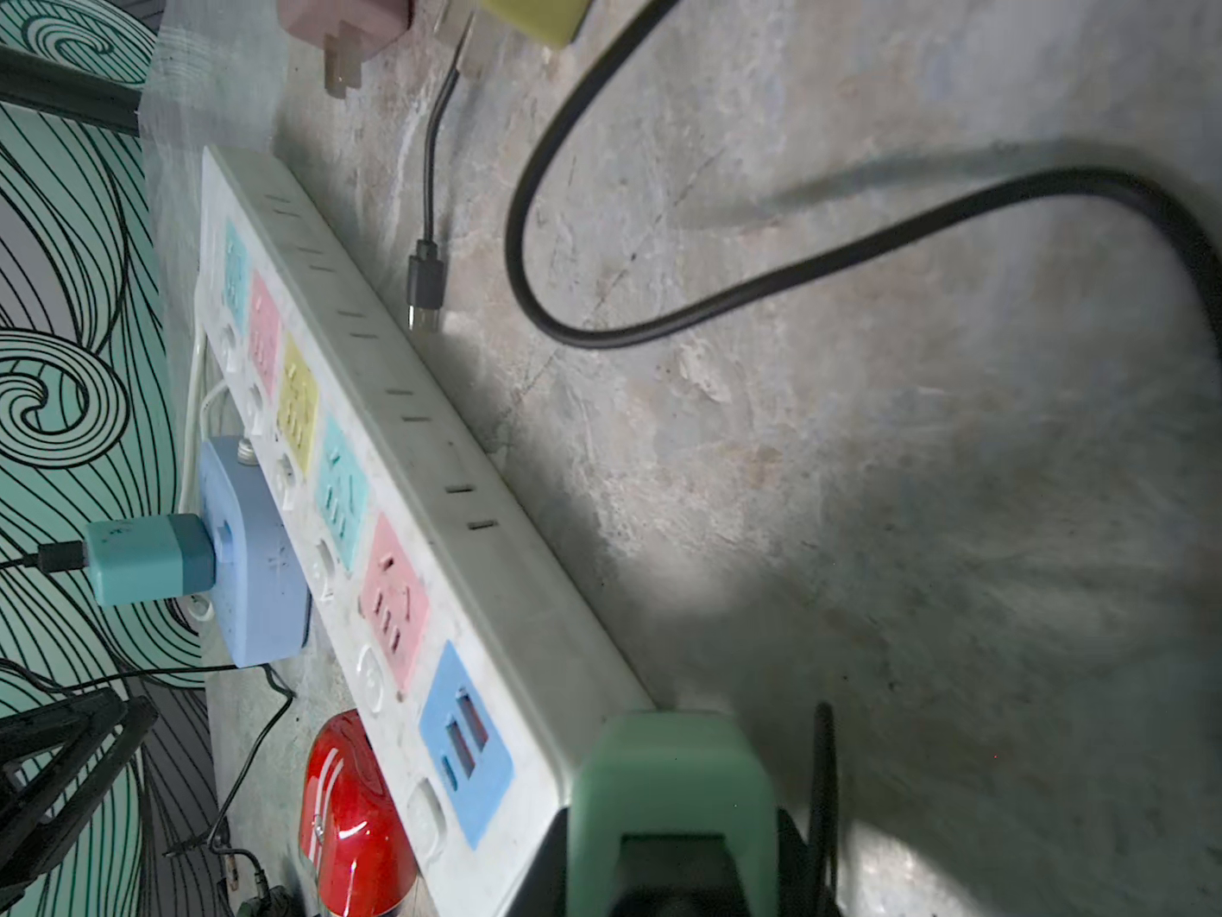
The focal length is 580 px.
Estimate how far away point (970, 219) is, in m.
0.082
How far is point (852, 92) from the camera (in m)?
0.091
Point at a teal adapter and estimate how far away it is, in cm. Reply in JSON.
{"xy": [151, 559], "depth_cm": 28.3}
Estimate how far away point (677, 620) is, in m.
0.125
